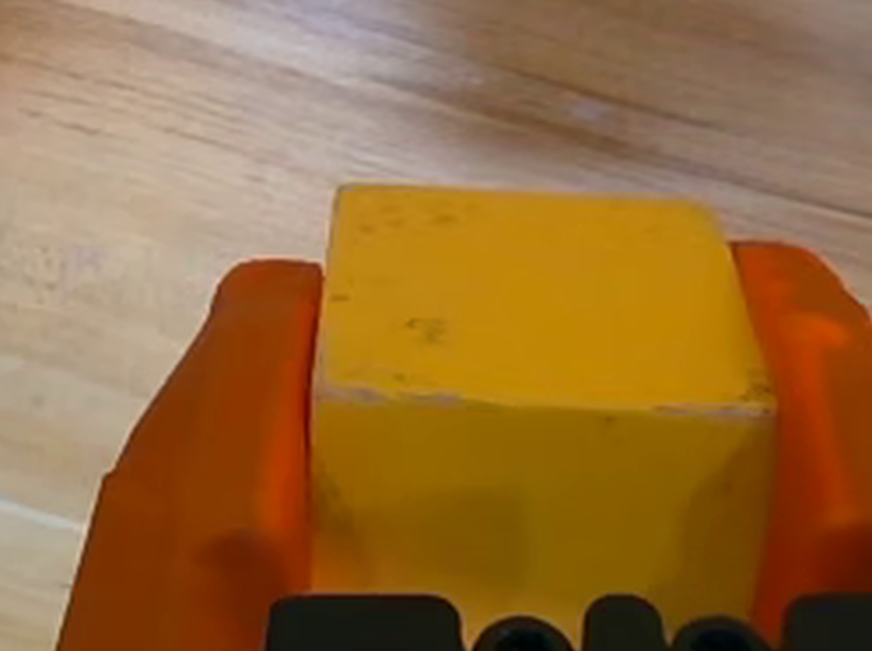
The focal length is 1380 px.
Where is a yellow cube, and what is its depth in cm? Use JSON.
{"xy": [541, 400], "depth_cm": 11.8}
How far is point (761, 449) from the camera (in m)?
0.120
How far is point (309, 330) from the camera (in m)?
0.130
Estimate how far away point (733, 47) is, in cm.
19.7
